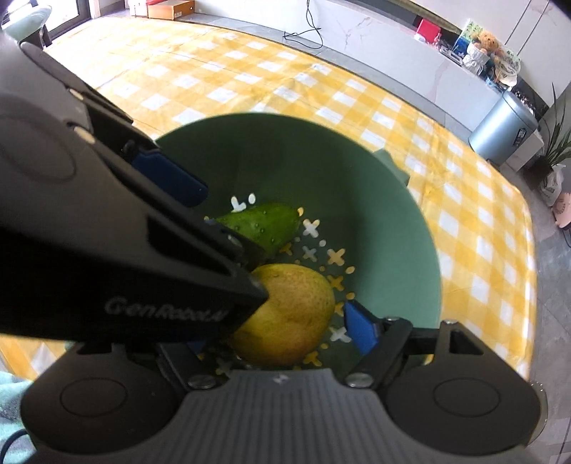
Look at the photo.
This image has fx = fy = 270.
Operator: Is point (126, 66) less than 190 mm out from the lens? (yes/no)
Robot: No.
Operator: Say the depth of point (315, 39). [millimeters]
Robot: About 1285 mm.
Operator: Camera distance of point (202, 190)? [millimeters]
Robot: About 158 mm.
